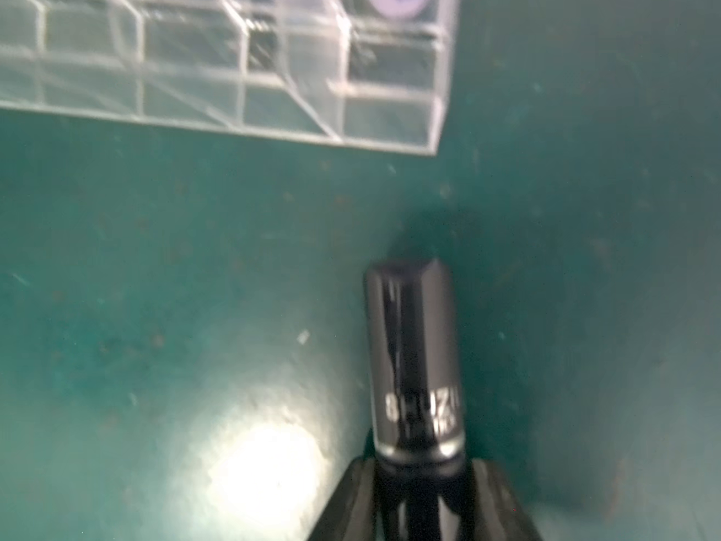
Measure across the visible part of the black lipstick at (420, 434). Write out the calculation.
True size ≈ 2.0 cm
Edges: (373, 438), (464, 432)
Size in the image = √((464 − 373)² + (438 − 432)²) = 91 px
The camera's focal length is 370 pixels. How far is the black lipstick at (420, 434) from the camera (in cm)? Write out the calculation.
Distance = focal length × true size ÷ size in the image = 370 × 2.0 ÷ 91 = 8.1 cm
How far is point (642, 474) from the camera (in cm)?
9.8
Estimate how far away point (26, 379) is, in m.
0.098
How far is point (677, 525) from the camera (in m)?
0.099
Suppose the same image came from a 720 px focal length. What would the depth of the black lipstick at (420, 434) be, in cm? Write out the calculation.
Distance = focal length × true size ÷ size in the image = 720 × 2.0 ÷ 91 = 15.8 cm
